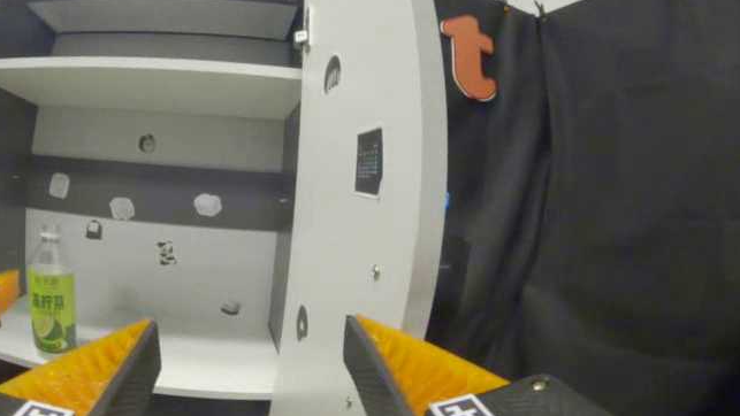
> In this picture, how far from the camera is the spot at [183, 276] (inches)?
23.8
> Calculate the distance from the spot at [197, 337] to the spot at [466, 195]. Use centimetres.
71.6
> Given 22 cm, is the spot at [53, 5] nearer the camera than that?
no
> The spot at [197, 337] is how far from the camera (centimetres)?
56.5
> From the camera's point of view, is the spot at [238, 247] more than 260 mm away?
yes
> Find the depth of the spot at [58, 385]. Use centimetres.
6.9
